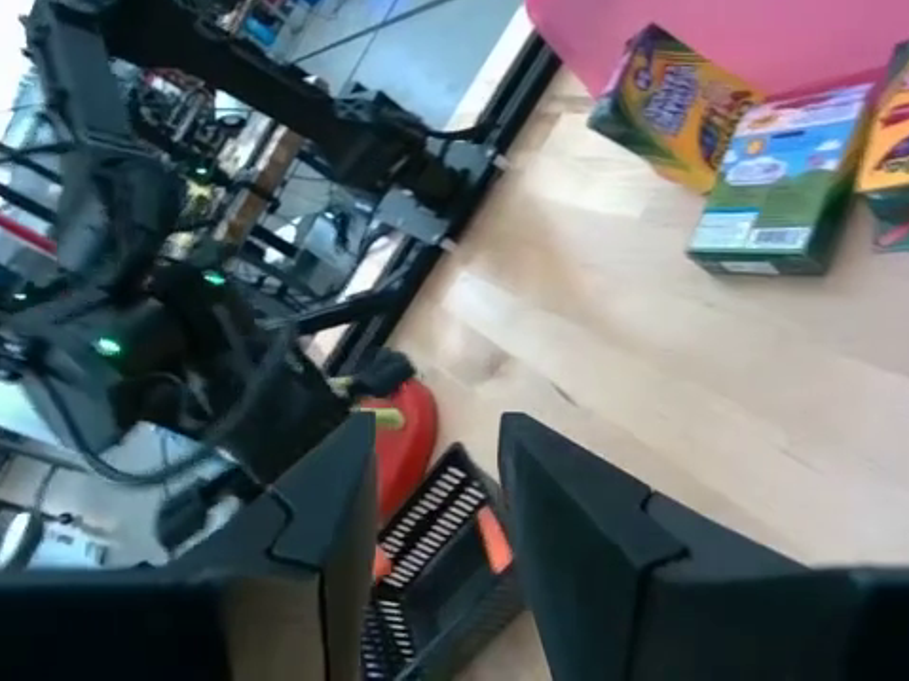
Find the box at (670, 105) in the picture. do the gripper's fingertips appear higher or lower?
lower

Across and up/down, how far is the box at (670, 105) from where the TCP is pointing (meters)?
right by 0.170, up by 0.056

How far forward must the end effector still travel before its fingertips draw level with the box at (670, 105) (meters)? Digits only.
0.326

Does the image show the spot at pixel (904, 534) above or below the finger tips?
below

